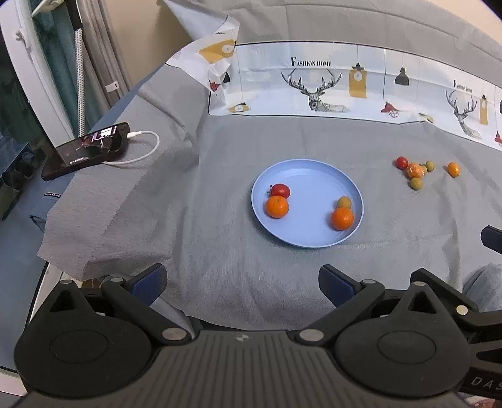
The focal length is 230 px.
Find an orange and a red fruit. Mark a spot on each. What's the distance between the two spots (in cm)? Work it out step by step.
Orange: pixel (277, 206), depth ≈ 37.3 cm
Red fruit: pixel (281, 190), depth ≈ 39.7 cm
Gap across the image ≈ 2.9 cm
Depth gap = 39.7 - 37.3 = 2.4 cm
Straight-line distance = √(gap across the image² + depth gap²) = √(2.9² + 2.4²) = 3.8 cm
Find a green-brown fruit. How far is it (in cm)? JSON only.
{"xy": [344, 202], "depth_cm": 37.3}
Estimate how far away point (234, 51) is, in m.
0.586
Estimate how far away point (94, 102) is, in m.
0.685
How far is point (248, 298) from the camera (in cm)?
31.6
